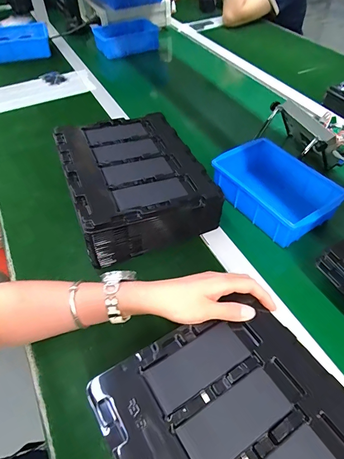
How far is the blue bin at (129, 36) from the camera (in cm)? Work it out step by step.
Endpoints: (95, 42), (158, 34)
Actual size: about 21.2 cm
Size in the image = sqrt((158 - 95)^2 + (42 - 34)^2) = 64 px
Focal length: about 310 px
Distance = focal length * actual size / size in the image = 310 * 21.2 / 64 = 102.7 cm
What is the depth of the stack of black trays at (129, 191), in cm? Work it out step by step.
Endpoints: (120, 119), (159, 248)
Actual size: about 24.2 cm
Size in the image = sqrt((159 - 120)^2 + (248 - 119)^2) = 135 px
Distance = focal length * actual size / size in the image = 310 * 24.2 / 135 = 55.6 cm
